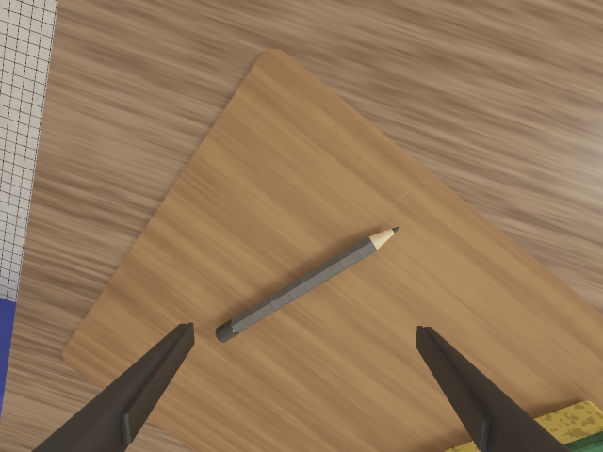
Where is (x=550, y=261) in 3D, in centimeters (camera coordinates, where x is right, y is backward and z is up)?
(13.4, -16.3, -1.9)

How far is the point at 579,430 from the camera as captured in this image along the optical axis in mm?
162

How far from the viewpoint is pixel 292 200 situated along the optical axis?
0.532 feet

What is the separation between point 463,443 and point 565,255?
12.8cm

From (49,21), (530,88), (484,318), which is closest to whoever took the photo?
(530,88)

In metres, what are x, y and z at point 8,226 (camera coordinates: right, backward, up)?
(-1.104, -1.145, -0.002)

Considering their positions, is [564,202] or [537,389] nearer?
[564,202]

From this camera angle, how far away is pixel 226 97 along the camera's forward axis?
155mm

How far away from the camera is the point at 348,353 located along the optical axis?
0.586 feet

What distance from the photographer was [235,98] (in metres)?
0.15

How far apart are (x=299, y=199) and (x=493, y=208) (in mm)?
102

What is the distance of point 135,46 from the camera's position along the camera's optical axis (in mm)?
153

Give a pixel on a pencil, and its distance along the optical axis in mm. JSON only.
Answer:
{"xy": [303, 284], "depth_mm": 162}

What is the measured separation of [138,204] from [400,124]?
0.483 ft

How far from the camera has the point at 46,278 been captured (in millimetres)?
182

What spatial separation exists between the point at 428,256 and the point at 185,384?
6.52 inches

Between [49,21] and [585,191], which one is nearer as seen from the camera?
[585,191]

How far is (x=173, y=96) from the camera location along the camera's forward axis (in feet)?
0.51
